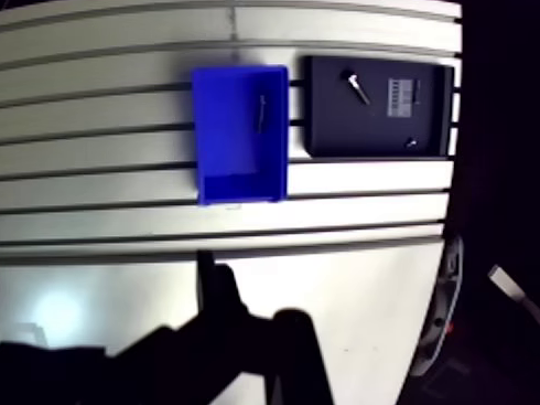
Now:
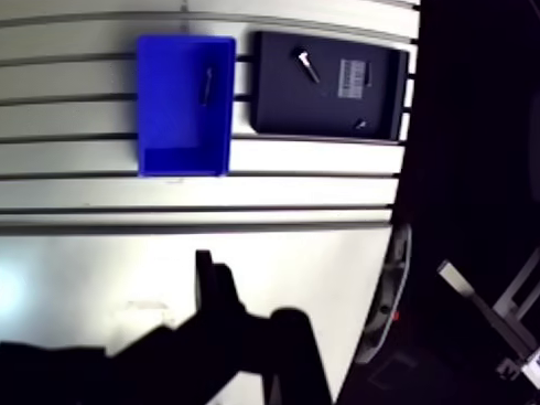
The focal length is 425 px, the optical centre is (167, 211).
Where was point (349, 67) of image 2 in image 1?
[397, 86]
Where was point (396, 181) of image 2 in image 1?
[446, 196]
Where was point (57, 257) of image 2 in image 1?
[120, 285]
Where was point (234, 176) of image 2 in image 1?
[291, 199]
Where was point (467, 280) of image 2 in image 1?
[518, 284]
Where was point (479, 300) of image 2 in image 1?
[531, 304]
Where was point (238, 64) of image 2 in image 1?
[291, 90]
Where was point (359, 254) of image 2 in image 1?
[412, 270]
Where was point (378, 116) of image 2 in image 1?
[428, 133]
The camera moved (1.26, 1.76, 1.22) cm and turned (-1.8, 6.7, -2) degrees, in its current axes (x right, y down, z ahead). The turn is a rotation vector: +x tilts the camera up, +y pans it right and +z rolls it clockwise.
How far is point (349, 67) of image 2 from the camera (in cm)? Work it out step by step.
In image 1: (397, 86)
Lens distortion: too large to triangulate
Depth: about 48.8 cm
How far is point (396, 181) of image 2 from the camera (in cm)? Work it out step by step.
In image 1: (446, 196)
Lens distortion: too large to triangulate
Depth: about 56.5 cm
